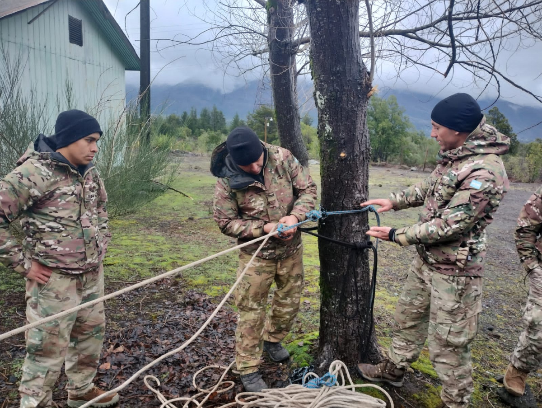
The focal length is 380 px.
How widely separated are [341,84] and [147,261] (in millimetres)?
4556

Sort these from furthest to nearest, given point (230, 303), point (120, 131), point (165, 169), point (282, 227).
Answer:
point (165, 169) > point (120, 131) > point (230, 303) > point (282, 227)

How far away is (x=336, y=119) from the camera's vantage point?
277cm

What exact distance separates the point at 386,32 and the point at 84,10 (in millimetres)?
11511

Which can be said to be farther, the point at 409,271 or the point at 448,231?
the point at 409,271

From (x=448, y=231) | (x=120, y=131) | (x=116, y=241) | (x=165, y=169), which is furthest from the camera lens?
(x=165, y=169)

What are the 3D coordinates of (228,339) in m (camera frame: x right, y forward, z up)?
(-0.42, 3.78, -1.35)

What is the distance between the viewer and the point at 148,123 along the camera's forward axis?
22.6ft

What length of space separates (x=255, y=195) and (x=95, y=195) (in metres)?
1.17

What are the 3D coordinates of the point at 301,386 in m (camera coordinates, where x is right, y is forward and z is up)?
(0.21, 2.58, -1.25)

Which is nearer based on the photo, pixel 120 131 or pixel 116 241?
pixel 120 131

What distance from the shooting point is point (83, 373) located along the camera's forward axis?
8.97 ft

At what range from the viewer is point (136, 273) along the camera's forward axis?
217 inches

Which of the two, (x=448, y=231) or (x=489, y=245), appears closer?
(x=448, y=231)

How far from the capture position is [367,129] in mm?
2912

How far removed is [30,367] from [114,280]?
2732 millimetres

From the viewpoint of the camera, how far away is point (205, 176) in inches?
703

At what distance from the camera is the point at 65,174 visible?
8.25ft

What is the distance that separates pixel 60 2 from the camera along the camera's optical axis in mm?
11438

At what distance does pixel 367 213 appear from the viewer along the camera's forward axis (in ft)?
9.72

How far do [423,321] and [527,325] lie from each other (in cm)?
84

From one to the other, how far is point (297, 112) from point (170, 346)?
15.6 feet

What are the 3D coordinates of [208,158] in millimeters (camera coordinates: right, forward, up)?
(-4460, 27109, 3276)
